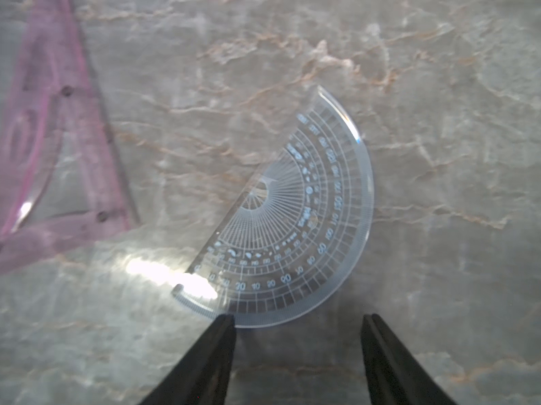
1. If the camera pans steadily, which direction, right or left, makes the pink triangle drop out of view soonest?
right
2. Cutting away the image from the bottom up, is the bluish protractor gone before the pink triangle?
yes
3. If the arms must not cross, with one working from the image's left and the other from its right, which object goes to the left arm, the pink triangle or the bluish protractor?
the pink triangle
